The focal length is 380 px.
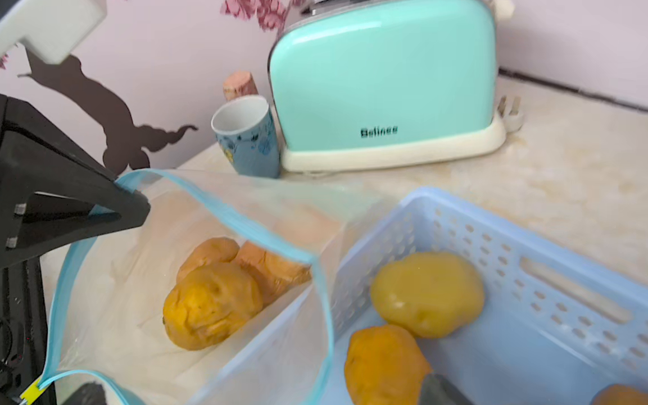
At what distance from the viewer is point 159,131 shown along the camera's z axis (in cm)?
62.7

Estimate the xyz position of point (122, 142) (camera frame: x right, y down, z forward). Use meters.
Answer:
(-0.345, -0.095, 0.595)

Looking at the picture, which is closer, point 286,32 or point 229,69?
point 286,32

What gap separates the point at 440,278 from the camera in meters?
0.337

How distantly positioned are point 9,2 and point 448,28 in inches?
14.83

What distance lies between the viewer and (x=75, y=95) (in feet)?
1.701

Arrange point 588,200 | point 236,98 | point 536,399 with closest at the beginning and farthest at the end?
point 536,399, point 588,200, point 236,98

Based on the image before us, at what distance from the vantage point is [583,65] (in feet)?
1.818

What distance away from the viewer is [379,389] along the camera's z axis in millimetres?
282

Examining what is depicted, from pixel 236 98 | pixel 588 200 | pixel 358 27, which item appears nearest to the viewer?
pixel 358 27

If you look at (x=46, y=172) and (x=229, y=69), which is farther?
(x=229, y=69)

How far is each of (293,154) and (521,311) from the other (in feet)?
0.982

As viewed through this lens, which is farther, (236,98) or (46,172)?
(236,98)

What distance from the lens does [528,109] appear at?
1.770 feet

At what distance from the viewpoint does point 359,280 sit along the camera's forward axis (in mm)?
350

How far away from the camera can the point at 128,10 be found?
0.514 m

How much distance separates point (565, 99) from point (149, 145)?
0.622 m

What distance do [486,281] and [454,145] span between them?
0.170 metres

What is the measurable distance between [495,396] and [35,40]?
35.7cm

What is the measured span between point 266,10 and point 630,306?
1.994 ft

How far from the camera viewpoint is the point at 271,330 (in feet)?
0.976

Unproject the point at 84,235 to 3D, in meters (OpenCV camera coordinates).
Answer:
(-0.128, 0.017, 0.185)

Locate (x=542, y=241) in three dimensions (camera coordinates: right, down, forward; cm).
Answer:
(15.7, 2.6, 31.0)
